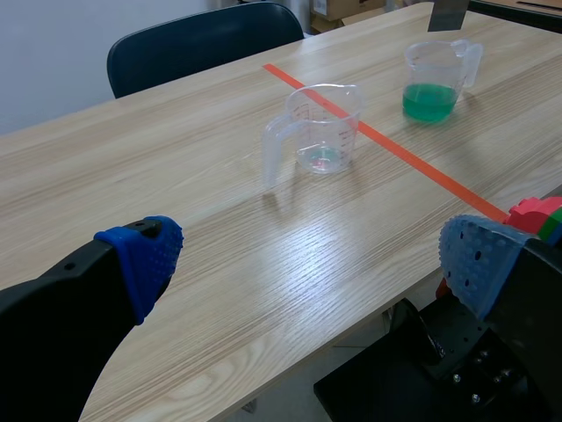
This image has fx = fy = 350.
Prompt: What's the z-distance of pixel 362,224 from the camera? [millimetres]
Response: Its depth is about 383 millimetres.

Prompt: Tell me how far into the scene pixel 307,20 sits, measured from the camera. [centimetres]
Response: Maybe 253.2 centimetres.

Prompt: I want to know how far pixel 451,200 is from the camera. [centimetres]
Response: The camera is 39.8 centimetres from pixel 451,200.

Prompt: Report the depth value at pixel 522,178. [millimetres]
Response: Approximately 413 millimetres.

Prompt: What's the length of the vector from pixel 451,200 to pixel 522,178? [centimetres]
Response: 9.8 centimetres or so.

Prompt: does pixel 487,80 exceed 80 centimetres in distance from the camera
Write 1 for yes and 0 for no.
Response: 0

